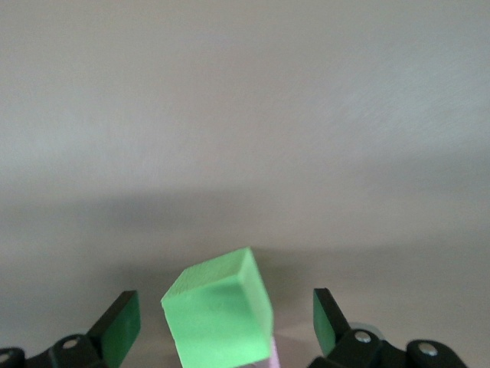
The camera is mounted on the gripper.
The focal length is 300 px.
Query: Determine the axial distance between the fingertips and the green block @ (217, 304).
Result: 0.008 meters
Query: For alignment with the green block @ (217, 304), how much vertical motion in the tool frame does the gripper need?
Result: Down: 0.011 meters
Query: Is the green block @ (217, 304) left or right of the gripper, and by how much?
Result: Left: 0.007 meters
